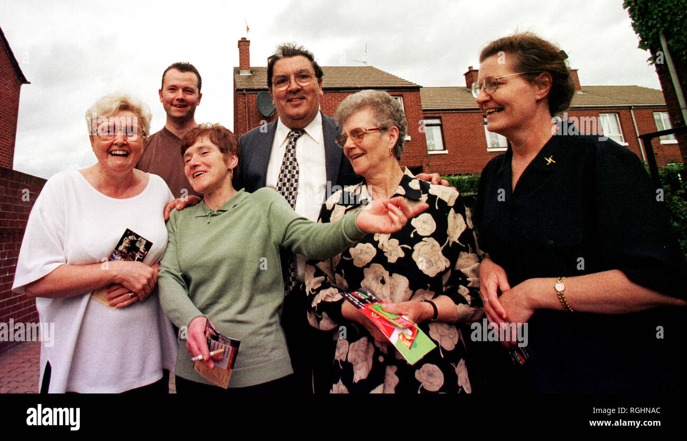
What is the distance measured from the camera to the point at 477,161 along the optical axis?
1823 centimetres

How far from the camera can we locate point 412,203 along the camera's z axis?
1.80m

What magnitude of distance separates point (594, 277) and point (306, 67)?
7.41ft

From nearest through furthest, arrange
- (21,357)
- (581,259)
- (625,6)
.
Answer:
1. (581,259)
2. (21,357)
3. (625,6)

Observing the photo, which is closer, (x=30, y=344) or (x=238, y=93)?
(x=30, y=344)

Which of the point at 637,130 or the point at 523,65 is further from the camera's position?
the point at 637,130

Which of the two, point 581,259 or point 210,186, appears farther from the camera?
point 210,186

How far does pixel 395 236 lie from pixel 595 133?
121 cm

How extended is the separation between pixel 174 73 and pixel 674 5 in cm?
841

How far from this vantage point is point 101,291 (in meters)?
1.75

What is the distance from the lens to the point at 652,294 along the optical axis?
4.00ft

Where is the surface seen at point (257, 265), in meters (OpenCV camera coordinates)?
(-0.48, 0.25, 1.79)

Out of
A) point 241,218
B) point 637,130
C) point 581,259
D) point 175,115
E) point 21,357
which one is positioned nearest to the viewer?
point 581,259

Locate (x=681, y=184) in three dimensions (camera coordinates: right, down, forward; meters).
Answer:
(3.17, -0.34, 3.00)

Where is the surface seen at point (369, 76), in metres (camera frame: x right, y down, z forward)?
(1.44, -8.09, 17.95)

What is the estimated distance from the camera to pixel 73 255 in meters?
1.70

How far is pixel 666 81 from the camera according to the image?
673 centimetres

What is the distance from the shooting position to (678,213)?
115 inches

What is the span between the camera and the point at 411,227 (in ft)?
5.68

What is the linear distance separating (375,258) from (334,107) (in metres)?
14.7

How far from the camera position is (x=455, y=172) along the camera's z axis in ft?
59.1

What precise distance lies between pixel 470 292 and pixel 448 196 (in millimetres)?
533
